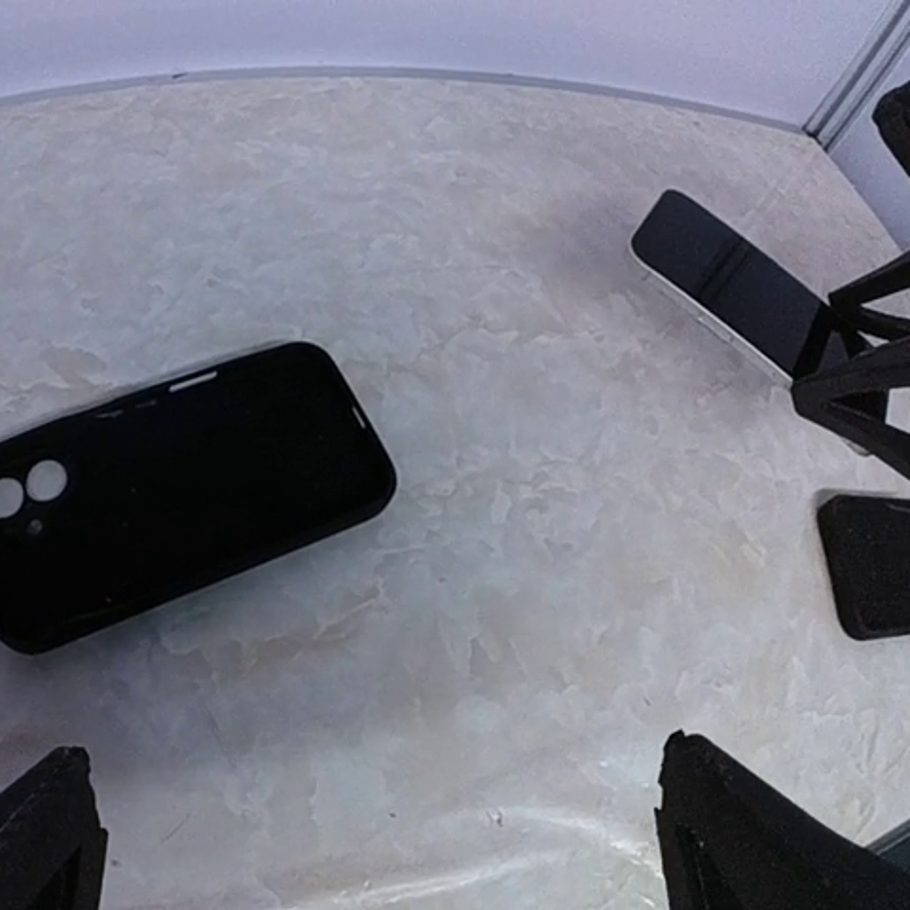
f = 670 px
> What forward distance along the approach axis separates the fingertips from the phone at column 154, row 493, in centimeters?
around 13.6 centimetres
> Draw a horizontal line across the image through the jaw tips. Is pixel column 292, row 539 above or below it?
above
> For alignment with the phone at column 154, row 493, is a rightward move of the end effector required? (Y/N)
N
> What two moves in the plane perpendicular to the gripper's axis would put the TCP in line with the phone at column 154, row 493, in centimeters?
7.6 centimetres to the left, then 2.5 centimetres down
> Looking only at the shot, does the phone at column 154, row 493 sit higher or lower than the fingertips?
higher
